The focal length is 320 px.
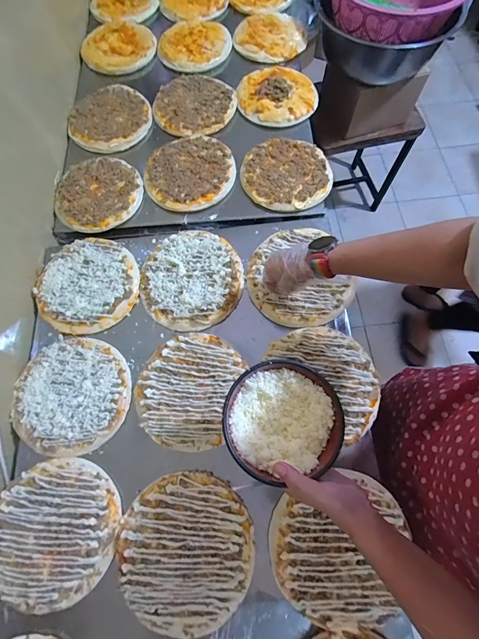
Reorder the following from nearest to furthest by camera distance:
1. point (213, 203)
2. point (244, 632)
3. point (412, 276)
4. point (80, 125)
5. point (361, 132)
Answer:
point (412, 276), point (244, 632), point (213, 203), point (80, 125), point (361, 132)

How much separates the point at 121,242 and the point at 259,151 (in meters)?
0.375

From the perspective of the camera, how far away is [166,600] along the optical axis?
44.9cm

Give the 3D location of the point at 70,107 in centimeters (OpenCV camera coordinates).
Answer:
(-43.5, -54.6, 82.5)

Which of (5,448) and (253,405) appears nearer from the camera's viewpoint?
(253,405)

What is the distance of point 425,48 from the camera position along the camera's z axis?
0.818 m

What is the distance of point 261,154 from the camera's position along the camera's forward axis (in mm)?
733

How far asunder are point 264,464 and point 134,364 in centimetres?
32.5

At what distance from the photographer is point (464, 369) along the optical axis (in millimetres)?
523

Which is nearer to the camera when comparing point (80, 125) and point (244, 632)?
point (244, 632)

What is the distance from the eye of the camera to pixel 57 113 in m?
0.786

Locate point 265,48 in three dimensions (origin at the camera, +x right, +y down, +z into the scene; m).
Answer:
(0.072, -0.743, 0.878)

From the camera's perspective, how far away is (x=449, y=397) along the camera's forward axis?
491 mm

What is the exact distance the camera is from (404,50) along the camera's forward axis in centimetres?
83.2

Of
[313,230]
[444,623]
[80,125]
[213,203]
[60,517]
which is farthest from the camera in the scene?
[80,125]

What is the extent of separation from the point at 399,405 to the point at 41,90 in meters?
1.061

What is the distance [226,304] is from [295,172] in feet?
1.157

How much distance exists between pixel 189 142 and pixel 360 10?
0.549m

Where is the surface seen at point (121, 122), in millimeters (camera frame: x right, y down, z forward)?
(-298, -495, 806)

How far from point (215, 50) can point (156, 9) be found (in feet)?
1.025

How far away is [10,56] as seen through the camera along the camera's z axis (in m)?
0.692

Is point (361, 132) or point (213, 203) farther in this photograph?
point (361, 132)

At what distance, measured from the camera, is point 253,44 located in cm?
88.7
